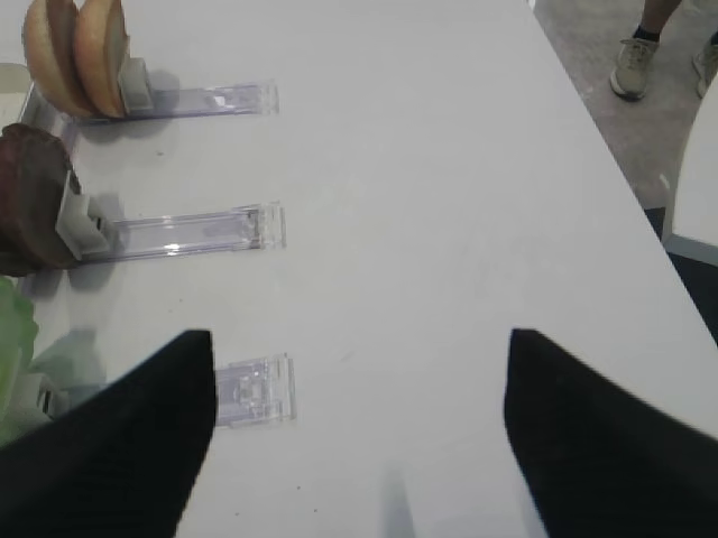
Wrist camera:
the meat patties at (34, 213) distance to camera (centimeters) = 29.1
sensor-to-point (442, 187) distance (centimeters) = 40.6
nearer item, point (132, 387) vs point (486, 287) = point (132, 387)
point (35, 385) camera range (centimeters) = 26.1
